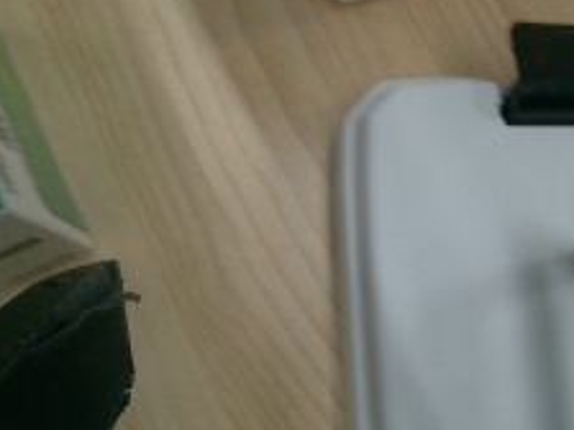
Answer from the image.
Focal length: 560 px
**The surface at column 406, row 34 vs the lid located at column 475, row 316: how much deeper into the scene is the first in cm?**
~4.3cm

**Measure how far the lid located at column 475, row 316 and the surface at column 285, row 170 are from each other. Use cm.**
~8.7cm

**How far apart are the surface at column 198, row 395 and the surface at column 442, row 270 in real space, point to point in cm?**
~9.4cm

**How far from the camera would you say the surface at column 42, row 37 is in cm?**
~21.2cm

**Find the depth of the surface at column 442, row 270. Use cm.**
~18.5cm

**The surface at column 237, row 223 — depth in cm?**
~20.5cm

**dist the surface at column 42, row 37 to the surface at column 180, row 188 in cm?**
~7.2cm

